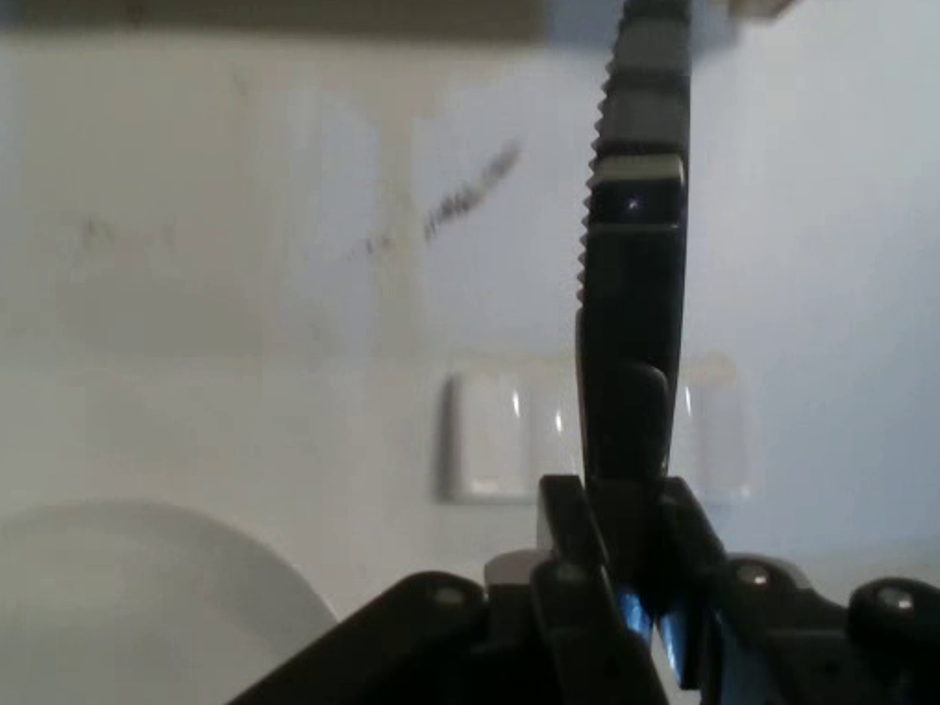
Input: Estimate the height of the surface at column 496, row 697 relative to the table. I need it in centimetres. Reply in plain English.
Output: It's 26.3 centimeters up.
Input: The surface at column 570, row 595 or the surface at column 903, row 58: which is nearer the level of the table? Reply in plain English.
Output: It's the surface at column 903, row 58.
